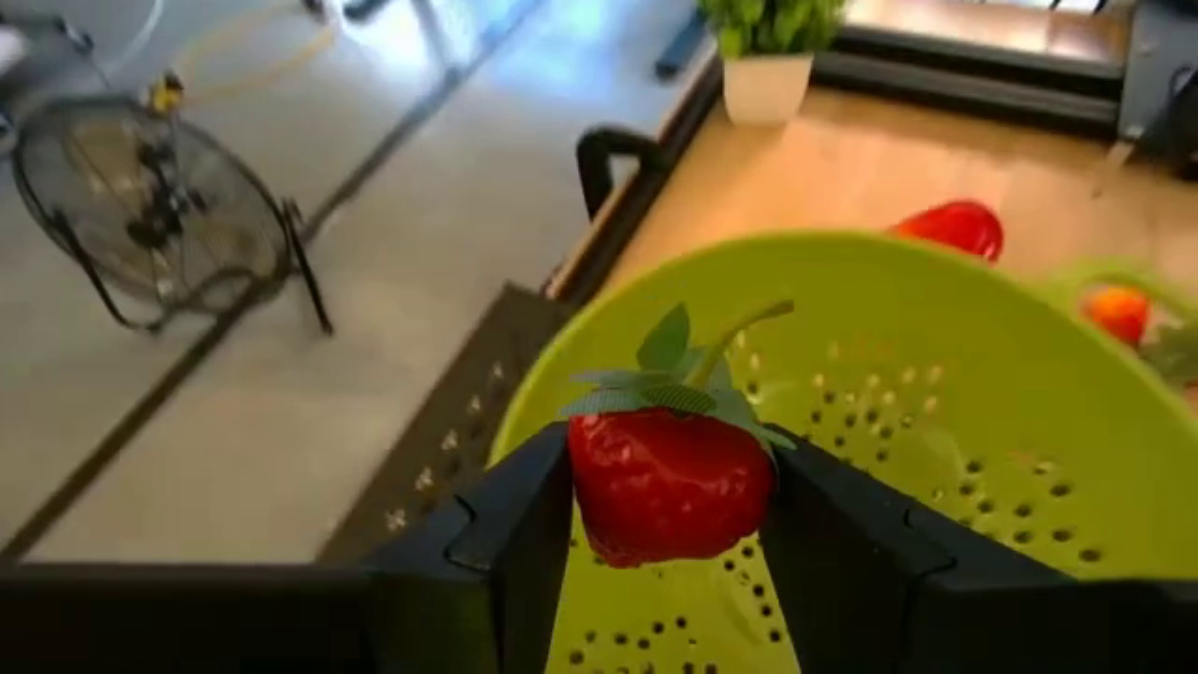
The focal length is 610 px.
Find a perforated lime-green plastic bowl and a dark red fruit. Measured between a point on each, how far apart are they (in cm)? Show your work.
Perforated lime-green plastic bowl: pixel (946, 380), depth: about 16.5 cm
Dark red fruit: pixel (671, 468), depth: about 8.7 cm
Difference in the image plane: about 8.5 cm
Depth difference = 16.5 - 8.7 = 7.8 cm
Straight-line distance = sqrt(difference in the image plane^2 + depth difference^2) = sqrt(8.5^2 + 7.8^2) = 11.5 cm
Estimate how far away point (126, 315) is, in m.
1.600
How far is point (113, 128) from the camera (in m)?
1.215
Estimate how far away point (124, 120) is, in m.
1.209
